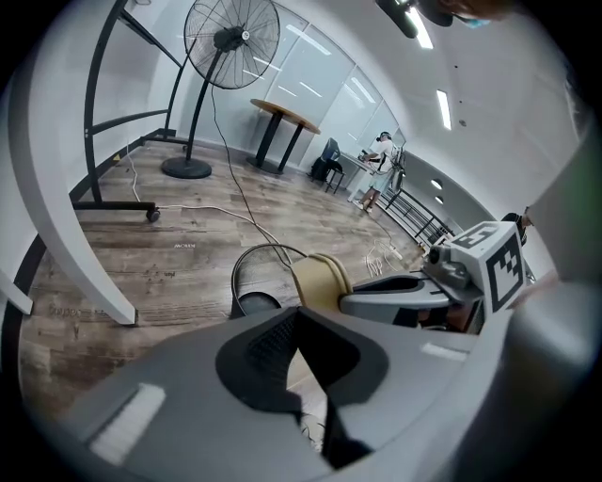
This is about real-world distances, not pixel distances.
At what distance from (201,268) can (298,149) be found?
2.77 meters

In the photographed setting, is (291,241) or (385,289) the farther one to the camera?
(291,241)

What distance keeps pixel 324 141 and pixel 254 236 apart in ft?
9.30

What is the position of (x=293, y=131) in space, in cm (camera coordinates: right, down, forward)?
(-7.1, -196.4, 218.3)

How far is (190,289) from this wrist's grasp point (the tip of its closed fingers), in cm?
50.4

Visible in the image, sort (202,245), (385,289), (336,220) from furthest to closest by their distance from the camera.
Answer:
(336,220)
(202,245)
(385,289)

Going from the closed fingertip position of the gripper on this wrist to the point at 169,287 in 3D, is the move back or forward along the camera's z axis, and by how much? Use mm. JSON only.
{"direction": "forward", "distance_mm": 266}

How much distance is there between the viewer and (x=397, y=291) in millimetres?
118

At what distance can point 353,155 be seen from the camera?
268.4 cm

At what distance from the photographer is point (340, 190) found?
3.14 meters

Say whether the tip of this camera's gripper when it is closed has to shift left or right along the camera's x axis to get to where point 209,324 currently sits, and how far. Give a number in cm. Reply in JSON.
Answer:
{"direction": "left", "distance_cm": 29.2}

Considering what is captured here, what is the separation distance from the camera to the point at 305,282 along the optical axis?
0.15m

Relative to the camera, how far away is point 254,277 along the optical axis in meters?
0.58

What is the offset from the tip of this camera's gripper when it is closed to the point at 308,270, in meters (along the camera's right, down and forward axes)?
(0.004, -0.018, 0.053)

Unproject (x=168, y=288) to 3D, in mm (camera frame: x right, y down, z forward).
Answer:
(-442, 165, 372)

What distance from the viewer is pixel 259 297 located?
52.4 cm

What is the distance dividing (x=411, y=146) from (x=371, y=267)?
204.85 inches

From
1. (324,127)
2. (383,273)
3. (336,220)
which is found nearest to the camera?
(383,273)

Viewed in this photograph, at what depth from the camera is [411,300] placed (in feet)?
0.32

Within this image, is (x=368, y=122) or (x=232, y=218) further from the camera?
(x=368, y=122)

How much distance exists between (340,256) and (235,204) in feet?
2.67

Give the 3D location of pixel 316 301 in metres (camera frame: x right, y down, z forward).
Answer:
(0.020, 0.067, 0.146)

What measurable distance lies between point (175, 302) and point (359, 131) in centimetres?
400.4

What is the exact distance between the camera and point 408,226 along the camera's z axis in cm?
399.5

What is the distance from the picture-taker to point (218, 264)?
539mm

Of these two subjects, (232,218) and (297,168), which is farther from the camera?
(297,168)

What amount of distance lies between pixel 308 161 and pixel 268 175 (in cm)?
157.6
